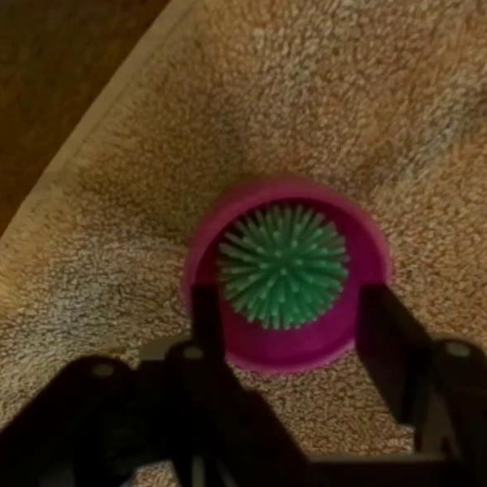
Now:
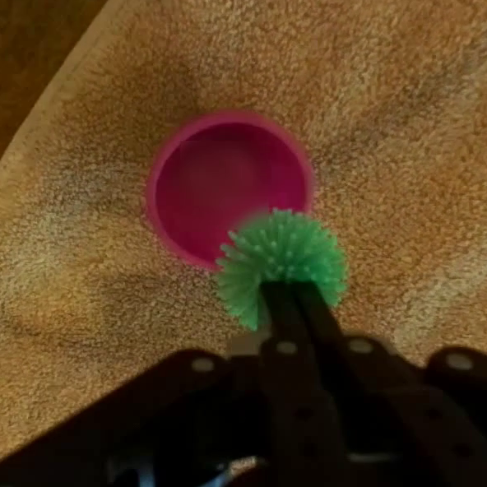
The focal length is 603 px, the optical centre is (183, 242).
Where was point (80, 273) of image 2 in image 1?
hidden
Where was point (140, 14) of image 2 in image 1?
[175, 63]
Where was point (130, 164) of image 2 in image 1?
[159, 240]
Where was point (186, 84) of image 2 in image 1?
[229, 145]
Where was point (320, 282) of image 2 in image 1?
moved
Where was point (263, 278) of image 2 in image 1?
moved
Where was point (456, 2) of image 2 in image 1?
out of view
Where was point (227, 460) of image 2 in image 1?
on the gripper
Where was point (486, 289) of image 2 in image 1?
out of view
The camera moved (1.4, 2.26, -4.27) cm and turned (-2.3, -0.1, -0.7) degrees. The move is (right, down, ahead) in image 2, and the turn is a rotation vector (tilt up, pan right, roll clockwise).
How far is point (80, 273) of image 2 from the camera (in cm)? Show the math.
Match in image 1: hidden, so can't triangulate
Estimated depth ~ 26.5 cm
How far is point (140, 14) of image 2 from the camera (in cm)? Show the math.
Match in image 1: (175, 63)
Lens distortion: small
Without the rotation = (175, 63) rotated by (2.3, 0.1, 0.7) degrees = (178, 36)
Disparity in x = 178 - 140 = 38 px
Pixels from centre = 178 - 183 = -5 px
Depth = (focal length * move right - pixels from centre * move ahead) / disparity = (603 * 1.4 - (-5) * (-4.27)) / 38 = (844.2 - 21.35) / 38 = 822.85 / 38 = 21.7 cm
